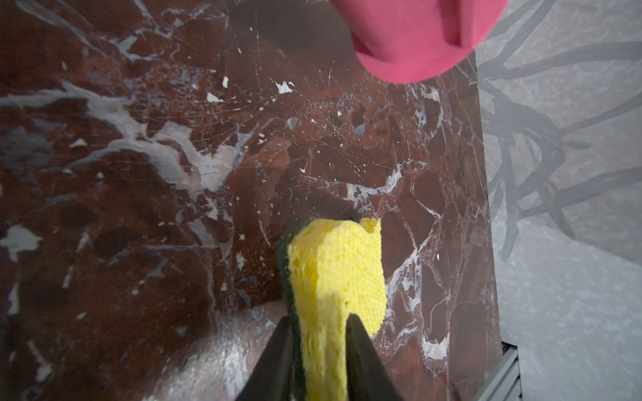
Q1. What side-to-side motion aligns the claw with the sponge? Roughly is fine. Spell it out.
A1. Right eight millimetres.

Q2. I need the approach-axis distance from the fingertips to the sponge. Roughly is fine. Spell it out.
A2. Eleven millimetres.

